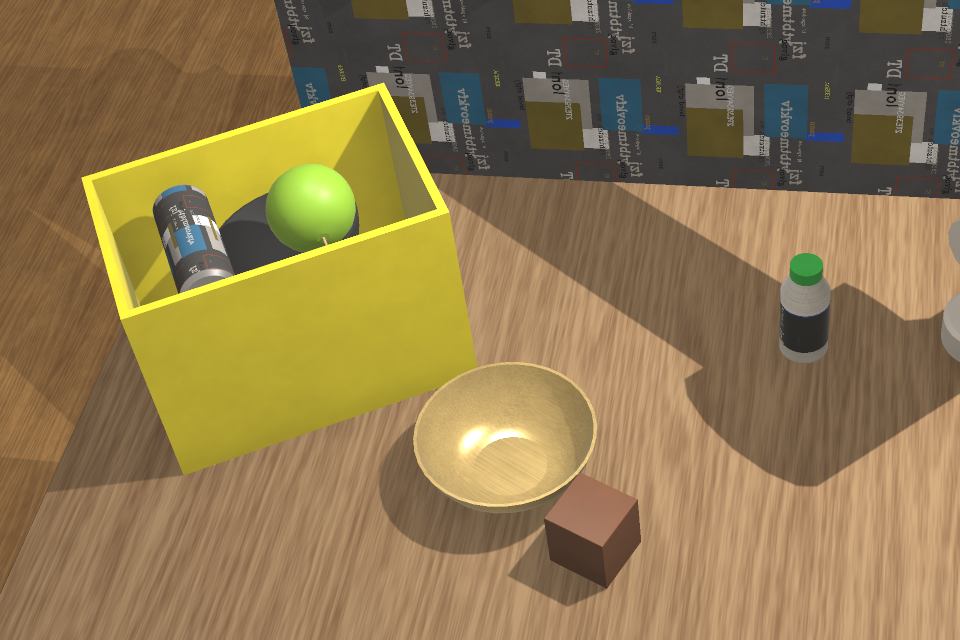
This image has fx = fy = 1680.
I'm curious how wide the bottle is. Tell me briefly. Answer: The bottle: about 0.04 m.
Tell me how wide the can is. Tell me briefly. Answer: Looks like 0.05 m.
How far away does the can sit from the point where this was shot? Tell me briefly. Answer: Somewhere near 1.52 m.
